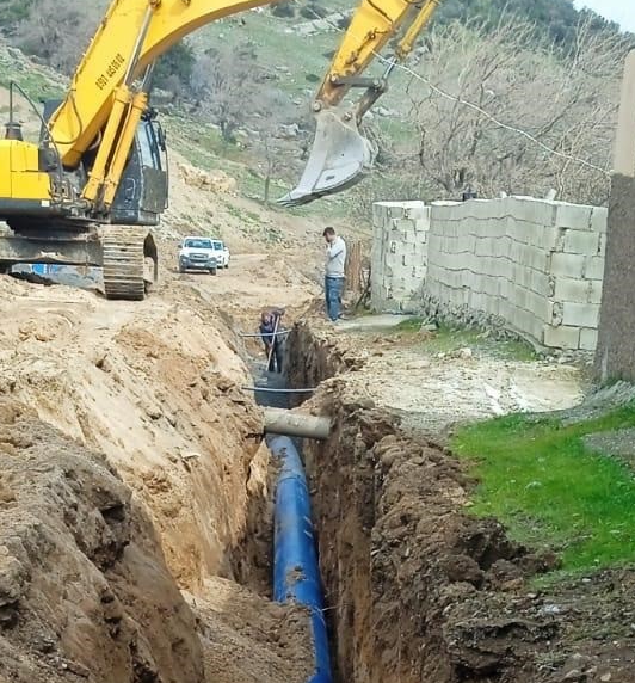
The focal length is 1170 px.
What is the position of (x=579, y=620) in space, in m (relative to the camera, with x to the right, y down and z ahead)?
(1.09, 1.16, 4.81)

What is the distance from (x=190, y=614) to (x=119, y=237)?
28.8ft

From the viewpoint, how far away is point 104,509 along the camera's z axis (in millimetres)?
7369

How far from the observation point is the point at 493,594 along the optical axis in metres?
5.37

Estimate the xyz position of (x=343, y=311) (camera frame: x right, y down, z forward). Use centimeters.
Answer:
(47, -56, 2162)

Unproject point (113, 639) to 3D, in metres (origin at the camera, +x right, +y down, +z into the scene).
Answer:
(-1.08, 1.59, 6.18)

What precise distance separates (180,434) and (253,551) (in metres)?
1.94

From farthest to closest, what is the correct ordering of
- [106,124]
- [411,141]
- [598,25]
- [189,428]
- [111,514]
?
1. [598,25]
2. [411,141]
3. [106,124]
4. [189,428]
5. [111,514]

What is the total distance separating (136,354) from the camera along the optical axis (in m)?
12.5

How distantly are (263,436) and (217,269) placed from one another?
18853 millimetres

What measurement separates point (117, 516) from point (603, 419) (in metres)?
3.67

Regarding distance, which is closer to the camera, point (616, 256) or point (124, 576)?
point (124, 576)

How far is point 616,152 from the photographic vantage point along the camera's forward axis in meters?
10.5

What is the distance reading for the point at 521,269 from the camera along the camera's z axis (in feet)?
46.1

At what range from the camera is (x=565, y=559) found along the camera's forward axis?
5.68 metres

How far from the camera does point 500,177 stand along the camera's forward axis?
1136 inches

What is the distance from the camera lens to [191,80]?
2132 inches

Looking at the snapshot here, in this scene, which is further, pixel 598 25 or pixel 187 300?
pixel 598 25

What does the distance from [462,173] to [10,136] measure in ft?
49.8

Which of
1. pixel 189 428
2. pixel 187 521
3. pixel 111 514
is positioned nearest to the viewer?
pixel 111 514

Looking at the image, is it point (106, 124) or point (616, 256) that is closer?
point (616, 256)

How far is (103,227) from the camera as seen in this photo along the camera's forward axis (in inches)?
633

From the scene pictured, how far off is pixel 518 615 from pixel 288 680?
409 cm
